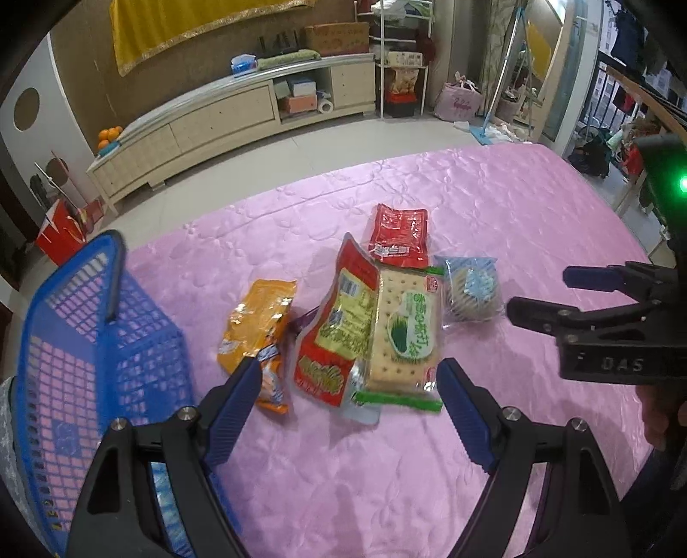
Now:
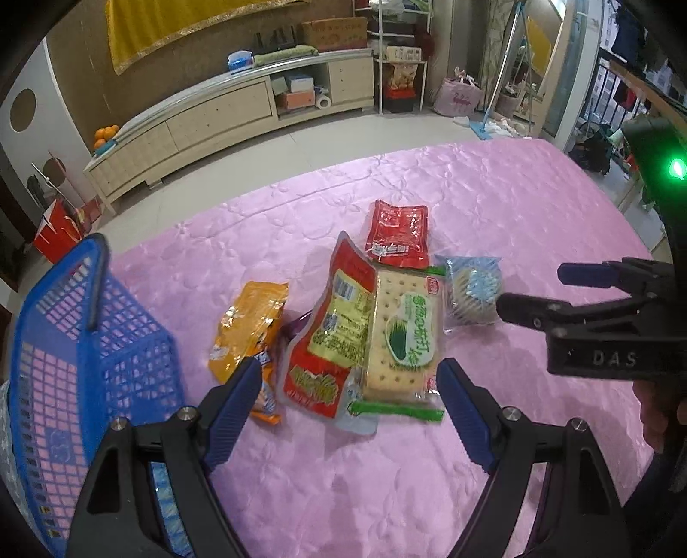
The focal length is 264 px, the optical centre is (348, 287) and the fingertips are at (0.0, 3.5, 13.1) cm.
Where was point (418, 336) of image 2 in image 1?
[418, 331]
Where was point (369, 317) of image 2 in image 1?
[372, 313]
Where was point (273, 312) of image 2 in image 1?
[281, 308]
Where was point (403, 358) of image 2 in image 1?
[404, 351]
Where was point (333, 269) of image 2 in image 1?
[339, 268]
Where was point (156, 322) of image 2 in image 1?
[166, 318]
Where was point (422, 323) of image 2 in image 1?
[422, 319]
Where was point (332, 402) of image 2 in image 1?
[337, 392]
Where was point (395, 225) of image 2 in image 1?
[397, 227]
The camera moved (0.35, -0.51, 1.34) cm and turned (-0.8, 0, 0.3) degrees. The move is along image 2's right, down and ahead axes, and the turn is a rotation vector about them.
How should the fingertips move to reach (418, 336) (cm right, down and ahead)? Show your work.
In image 1: (418, 331)
Lens distortion: small
Corrected for the turn = (418, 331) rotated by (0.8, 0, -0.3) degrees = (418, 327)
Parallax in y = 327 − 336 = -9 px, too small to triangulate
Depth by eye ≈ 19.3 cm
Right of the camera ≈ 5.3 cm
Down from the camera ≈ 3.7 cm
Offset = (right, down, depth) − fingertips = (5.3, 3.7, 19.3) − (0.0, 3.5, 13.1) = (5.3, 0.2, 6.2) cm
Between the fingers? no
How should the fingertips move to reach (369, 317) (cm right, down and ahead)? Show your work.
In image 1: (372, 313)
Lens distortion: small
Corrected for the turn = (372, 313) rotated by (0.8, 0, -0.3) degrees = (372, 309)
Parallax in y = 309 − 317 = -8 px, too small to triangulate
Depth by eye ≈ 20.6 cm
Right of the camera = (x − centre x) × depth ÷ focal length = (369 − 348) × 20.6 ÷ 264 = 1.6 cm
Down from the camera = (y − centre y) × depth ÷ focal length = (317 − 287) × 20.6 ÷ 264 = 2.3 cm
Offset = (right, down, depth) − fingertips = (1.6, 2.3, 20.6) − (0.0, 3.5, 13.1) = (1.6, -1.2, 7.5) cm
Between the fingers? no
